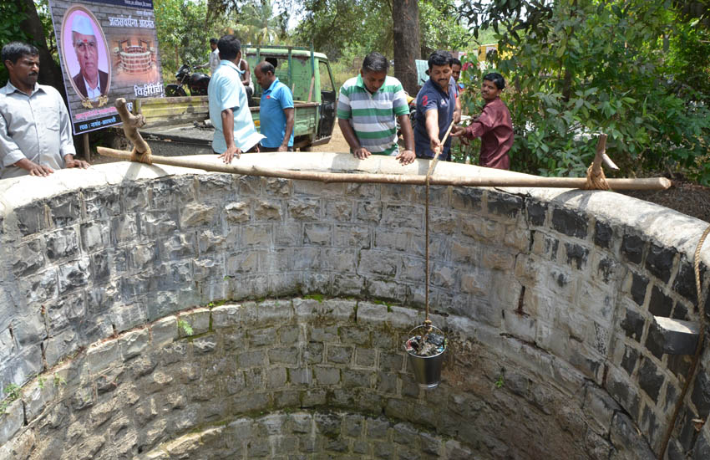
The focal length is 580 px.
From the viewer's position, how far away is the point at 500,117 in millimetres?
5055

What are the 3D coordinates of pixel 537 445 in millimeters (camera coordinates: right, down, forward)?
(1287, 1516, 4066)

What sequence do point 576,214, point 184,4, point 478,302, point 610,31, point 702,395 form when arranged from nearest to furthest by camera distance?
1. point 702,395
2. point 576,214
3. point 478,302
4. point 610,31
5. point 184,4

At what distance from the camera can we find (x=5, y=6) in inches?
362

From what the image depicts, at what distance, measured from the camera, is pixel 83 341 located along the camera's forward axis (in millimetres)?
3818

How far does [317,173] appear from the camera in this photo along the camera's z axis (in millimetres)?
4234

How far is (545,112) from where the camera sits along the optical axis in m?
5.62

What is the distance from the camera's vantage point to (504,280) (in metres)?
4.05

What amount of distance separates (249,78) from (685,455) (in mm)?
9360

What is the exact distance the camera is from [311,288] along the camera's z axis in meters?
4.70

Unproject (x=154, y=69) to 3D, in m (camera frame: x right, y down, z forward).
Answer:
(-3.48, -2.77, 10.00)

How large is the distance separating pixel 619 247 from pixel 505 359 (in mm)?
1319

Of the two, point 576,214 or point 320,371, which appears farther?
point 320,371

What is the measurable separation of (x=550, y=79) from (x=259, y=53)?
21.6 feet

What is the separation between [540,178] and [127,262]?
2.83 meters

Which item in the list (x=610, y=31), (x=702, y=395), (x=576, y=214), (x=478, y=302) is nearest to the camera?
(x=702, y=395)

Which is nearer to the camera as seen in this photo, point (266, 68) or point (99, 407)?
point (99, 407)

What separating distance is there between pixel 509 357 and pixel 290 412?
1939mm

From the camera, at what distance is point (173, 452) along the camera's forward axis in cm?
446

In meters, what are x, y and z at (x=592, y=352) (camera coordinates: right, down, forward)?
(1.45, 0.75, 3.51)

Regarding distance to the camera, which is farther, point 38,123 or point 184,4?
point 184,4

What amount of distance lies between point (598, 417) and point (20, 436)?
3.42m

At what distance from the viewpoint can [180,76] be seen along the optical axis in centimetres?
1432
